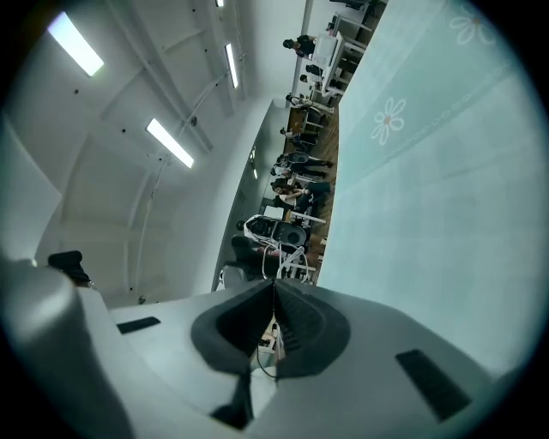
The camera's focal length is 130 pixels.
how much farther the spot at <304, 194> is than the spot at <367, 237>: 7.5 ft.
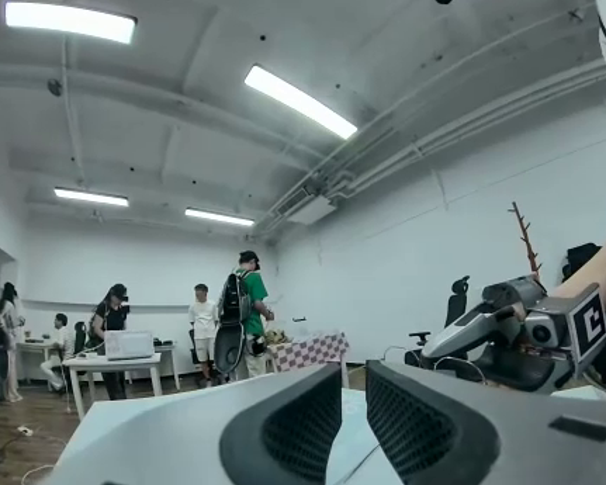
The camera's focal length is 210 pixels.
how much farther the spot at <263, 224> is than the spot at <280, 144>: 6.2 ft.
